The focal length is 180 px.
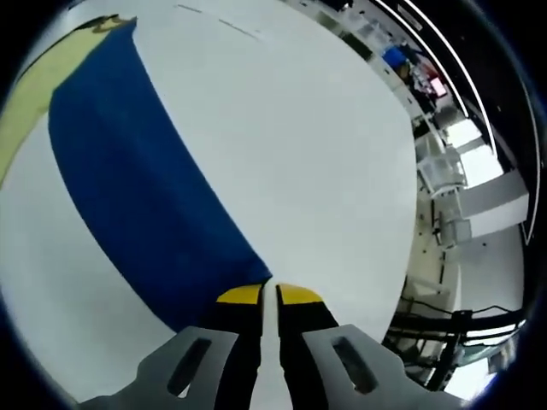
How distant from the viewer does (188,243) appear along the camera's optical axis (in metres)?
0.108

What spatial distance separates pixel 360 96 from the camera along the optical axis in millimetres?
308

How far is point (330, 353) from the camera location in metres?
0.044

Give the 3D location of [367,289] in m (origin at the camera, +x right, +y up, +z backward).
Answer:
(0.116, -0.100, -0.176)

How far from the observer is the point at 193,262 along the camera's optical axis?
10.7cm

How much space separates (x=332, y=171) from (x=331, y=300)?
0.135m

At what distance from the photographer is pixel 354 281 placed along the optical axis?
168mm

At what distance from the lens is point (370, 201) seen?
0.700 feet

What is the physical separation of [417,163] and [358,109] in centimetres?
156.4

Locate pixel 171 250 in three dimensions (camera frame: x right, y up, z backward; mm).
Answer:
(-64, -29, -102)

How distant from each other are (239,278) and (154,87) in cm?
18.8

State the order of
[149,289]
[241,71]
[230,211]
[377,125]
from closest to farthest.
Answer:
[149,289] < [230,211] < [241,71] < [377,125]

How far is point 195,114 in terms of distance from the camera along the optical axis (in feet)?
0.441

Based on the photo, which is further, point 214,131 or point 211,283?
point 214,131

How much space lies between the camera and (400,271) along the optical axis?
0.220 m

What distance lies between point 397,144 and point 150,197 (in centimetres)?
46.9

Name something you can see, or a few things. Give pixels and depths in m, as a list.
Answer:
- table [325, 154]: 0.192 m
- blue sleeve [145, 180]: 0.103 m

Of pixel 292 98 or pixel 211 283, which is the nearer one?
pixel 211 283
